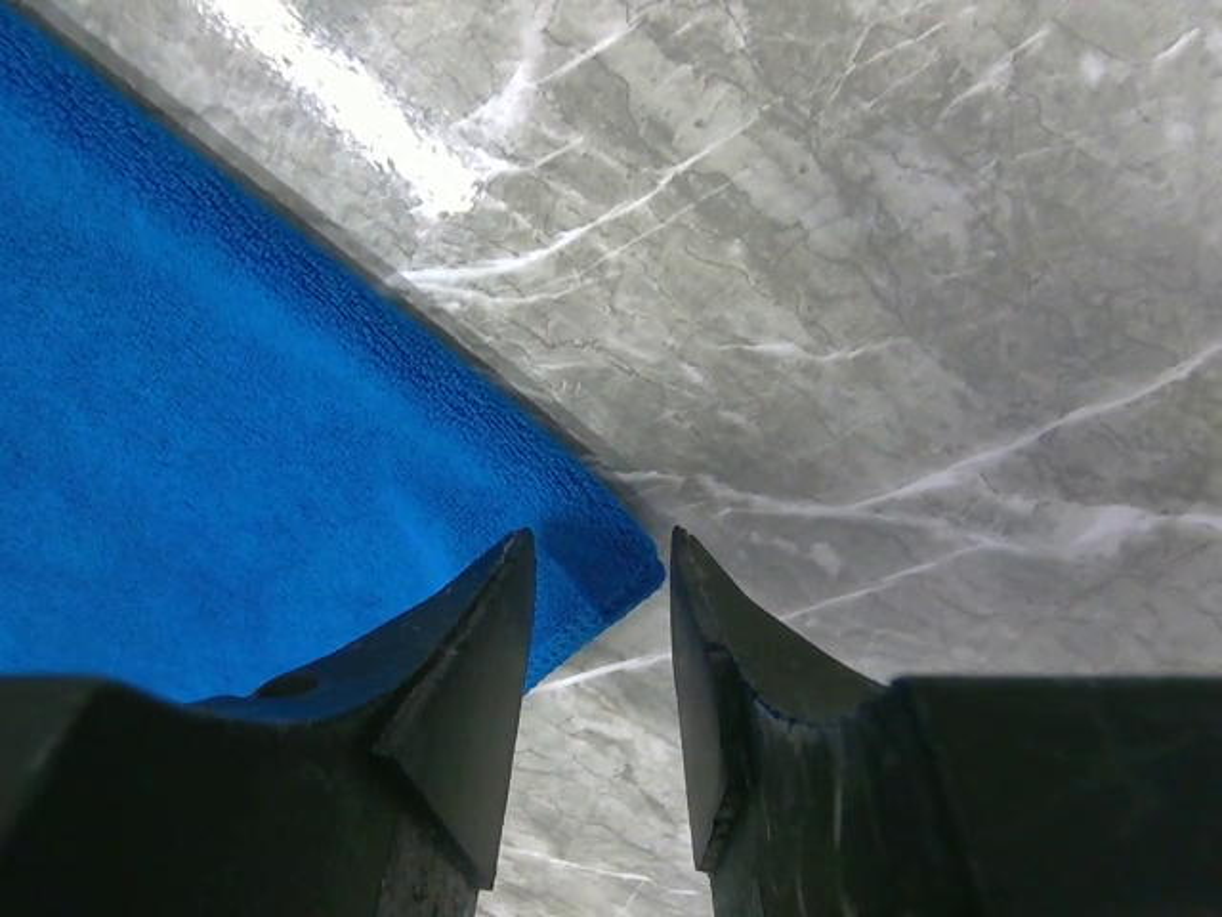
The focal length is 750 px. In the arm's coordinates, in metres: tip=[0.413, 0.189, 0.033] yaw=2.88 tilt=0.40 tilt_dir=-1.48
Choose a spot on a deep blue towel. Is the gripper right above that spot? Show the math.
Deep blue towel: at (252, 463)
Where the gripper would land: (609, 513)
Offset right in the image ≈ -0.081 m
Offset up in the image ≈ 0.006 m
Image right, in the arm's axes = (cos(yaw), sin(yaw)) = (cos(2.88), sin(2.88)) = (-0.966, 0.259)
Image up, in the arm's axes = (-sin(yaw), cos(yaw)) = (-0.259, -0.966)
Move = offset right × image right + offset up × image up = -0.081 × (-0.966, 0.259) + 0.006 × (-0.259, -0.966) = (0.077, -0.027) m
Target = tip + move = (0.413, 0.189) + (0.077, -0.027) = (0.490, 0.162) m
Length of the move = √(0.077² + (-0.027)²) = 0.082 m
Lined up (within 0.02 m)? 0.082 ≥ 0.02, so no
